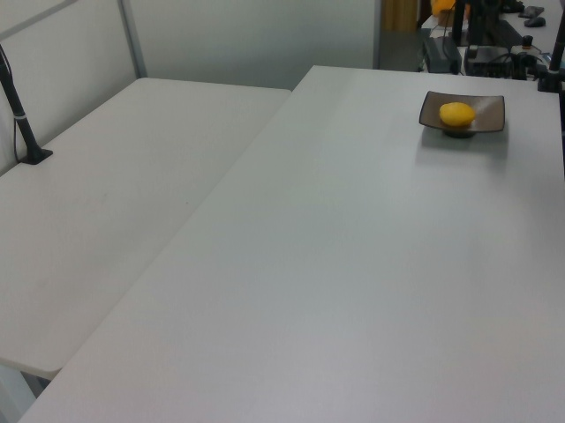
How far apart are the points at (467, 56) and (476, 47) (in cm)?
3.3
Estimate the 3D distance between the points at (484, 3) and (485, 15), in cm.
4.0
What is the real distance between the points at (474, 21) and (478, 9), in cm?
3.4
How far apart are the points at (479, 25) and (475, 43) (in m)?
0.041
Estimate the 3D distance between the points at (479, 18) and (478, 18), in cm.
0.4
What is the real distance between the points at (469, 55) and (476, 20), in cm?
8.7
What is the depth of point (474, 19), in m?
1.163
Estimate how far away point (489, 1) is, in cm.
116.3
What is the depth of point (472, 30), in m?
1.176
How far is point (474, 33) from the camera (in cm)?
117.8
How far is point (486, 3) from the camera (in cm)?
116.4
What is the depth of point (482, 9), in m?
1.173
